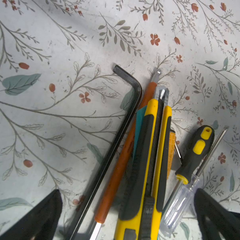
Prompt: hand lined up w/ the utility knife @ [144, 158] to within 0.03 meters?
Response: yes

Prompt: find the forward offset of the utility knife @ [144, 158] from the fingertips along the gripper's pointing direction
Give it in m. Use a full sentence.
Response: The fingertips would draw level with the utility knife @ [144, 158] after a forward move of 0.038 meters.

